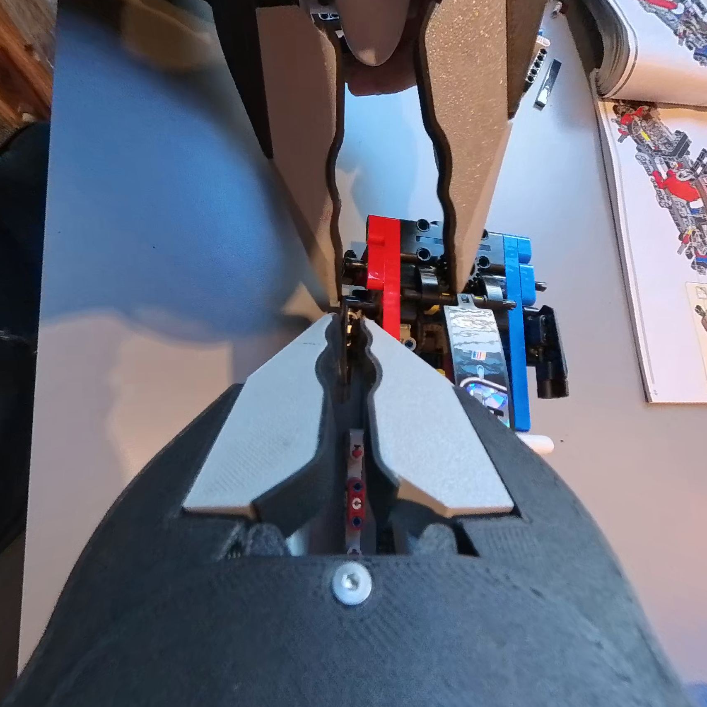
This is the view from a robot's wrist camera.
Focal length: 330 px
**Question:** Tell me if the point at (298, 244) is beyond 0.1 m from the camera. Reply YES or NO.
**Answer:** YES.

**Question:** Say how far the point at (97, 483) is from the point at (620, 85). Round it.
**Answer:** Roughly 0.43 m.

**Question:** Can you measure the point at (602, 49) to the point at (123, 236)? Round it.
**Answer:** Roughly 0.41 m.

